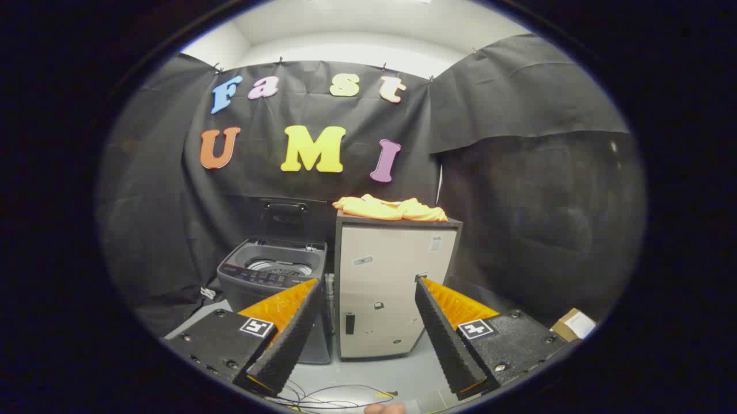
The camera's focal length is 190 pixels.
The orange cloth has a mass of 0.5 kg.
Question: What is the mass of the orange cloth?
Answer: The orange cloth has a mass of 0.5 kg.

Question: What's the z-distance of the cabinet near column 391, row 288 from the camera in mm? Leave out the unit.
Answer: 553

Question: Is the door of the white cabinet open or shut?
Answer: The cabinet door is shut.

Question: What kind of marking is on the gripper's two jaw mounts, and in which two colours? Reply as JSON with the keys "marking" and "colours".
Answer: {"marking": "square fiducial tag", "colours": ["black", "white"]}

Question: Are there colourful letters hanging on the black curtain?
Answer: Yes, there are.

